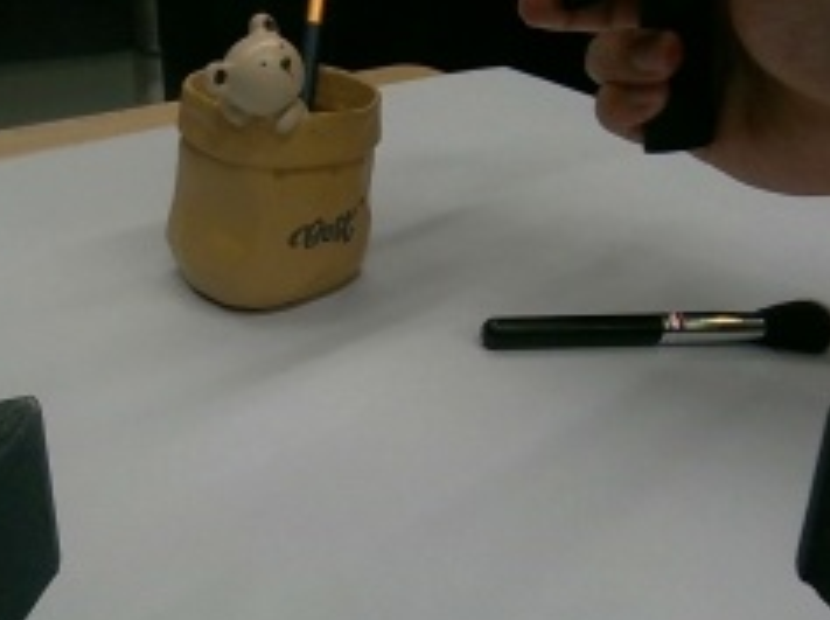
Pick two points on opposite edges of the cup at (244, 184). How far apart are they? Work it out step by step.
Real size ≈ 7.5 cm
Opposite edges: (176, 178), (368, 196)
Apparent size = √((368 - 176)² + (196 - 178)²) = 193 px
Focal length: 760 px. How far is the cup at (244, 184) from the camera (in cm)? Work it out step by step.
Distance from the camera = focal length · real size / apparent size = 760 · 7.5 / 193 = 29.5 cm
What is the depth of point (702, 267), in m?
0.375
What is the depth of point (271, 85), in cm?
24.7
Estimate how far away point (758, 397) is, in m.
0.289
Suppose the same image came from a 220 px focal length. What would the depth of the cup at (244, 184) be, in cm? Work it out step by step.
Distance from the camera = focal length · real size / apparent size = 220 · 7.5 / 193 = 8.5 cm
